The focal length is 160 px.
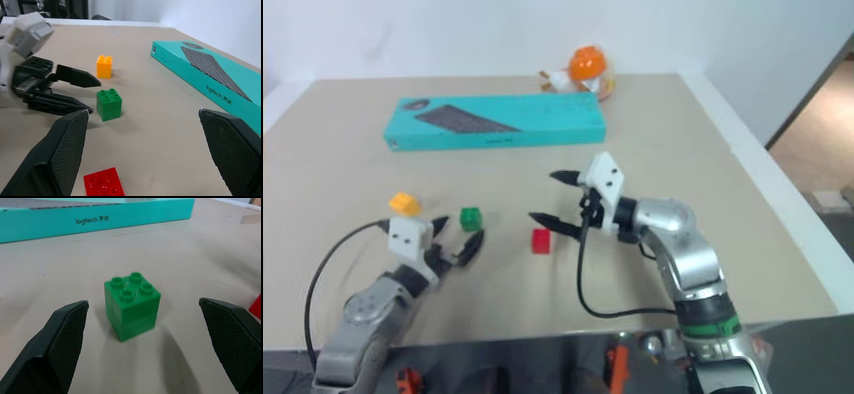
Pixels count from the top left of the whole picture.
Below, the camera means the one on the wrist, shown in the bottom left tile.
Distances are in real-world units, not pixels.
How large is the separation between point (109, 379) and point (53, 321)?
0.050 meters

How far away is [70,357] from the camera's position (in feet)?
0.233

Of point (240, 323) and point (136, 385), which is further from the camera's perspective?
point (136, 385)

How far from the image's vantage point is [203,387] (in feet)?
0.310

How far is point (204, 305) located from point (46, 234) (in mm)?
265

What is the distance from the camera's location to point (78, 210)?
0.261 m

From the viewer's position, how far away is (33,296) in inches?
5.91

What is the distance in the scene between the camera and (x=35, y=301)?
0.477 ft

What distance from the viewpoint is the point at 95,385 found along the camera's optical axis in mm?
92

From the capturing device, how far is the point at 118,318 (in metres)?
0.109

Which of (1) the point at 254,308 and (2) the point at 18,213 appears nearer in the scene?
(1) the point at 254,308

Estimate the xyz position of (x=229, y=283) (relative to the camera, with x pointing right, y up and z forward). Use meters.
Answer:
(0.112, 0.015, 0.181)

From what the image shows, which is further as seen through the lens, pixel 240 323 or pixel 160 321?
pixel 160 321

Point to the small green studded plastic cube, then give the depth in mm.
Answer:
(132, 305), 102 mm

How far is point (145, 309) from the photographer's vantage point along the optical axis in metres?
0.110

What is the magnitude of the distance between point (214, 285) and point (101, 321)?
12.9cm

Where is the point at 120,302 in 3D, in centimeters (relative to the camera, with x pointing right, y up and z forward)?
(-0.6, -0.4, 10.2)

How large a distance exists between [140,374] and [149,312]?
0.040 m
